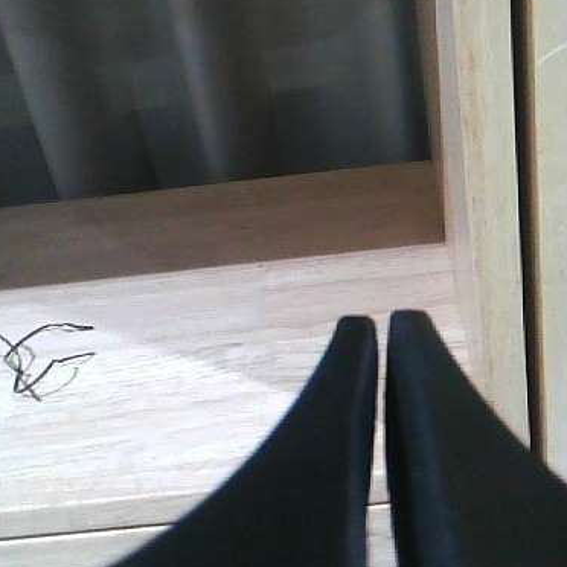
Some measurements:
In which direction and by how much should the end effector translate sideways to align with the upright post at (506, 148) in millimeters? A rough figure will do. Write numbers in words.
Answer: right forty-five millimetres
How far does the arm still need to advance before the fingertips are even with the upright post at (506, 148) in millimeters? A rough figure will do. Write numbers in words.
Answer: one hundred thirty-eight millimetres
